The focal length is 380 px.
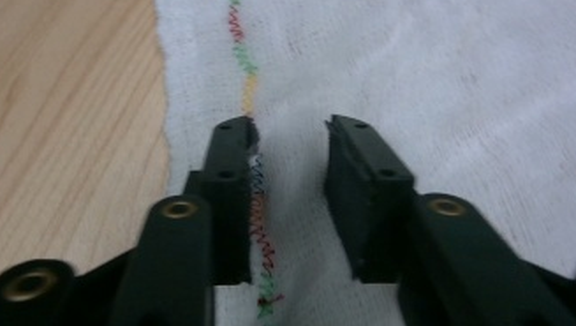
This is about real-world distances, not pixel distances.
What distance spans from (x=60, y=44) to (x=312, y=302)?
125mm

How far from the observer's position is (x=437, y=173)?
106mm

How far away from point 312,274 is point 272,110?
46 mm

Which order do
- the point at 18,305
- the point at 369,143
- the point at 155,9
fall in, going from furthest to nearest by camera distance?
the point at 155,9 → the point at 369,143 → the point at 18,305

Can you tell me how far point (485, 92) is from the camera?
12.4cm

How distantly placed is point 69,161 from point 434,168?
111 millimetres

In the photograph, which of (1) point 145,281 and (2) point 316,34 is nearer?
(1) point 145,281

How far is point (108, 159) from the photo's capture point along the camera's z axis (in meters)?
0.119

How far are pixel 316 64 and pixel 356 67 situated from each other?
0.041 feet

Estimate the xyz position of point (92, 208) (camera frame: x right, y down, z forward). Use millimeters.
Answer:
(-60, 14, 114)

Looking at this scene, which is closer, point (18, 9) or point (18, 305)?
point (18, 305)

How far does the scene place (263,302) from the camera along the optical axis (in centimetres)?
9.7

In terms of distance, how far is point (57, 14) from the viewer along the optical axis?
0.140 m

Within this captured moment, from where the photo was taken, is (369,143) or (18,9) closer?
(369,143)

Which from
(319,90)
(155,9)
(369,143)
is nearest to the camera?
(369,143)

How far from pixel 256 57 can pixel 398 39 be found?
4.6 centimetres

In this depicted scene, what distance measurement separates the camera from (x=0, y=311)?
2.01 inches

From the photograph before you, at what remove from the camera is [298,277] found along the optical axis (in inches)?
3.73

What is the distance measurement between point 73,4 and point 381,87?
0.392ft

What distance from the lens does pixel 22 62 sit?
133mm

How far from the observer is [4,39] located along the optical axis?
137mm

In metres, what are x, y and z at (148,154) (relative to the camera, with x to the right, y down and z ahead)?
(-0.044, -0.003, 0.119)

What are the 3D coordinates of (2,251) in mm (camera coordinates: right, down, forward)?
(-87, 27, 110)
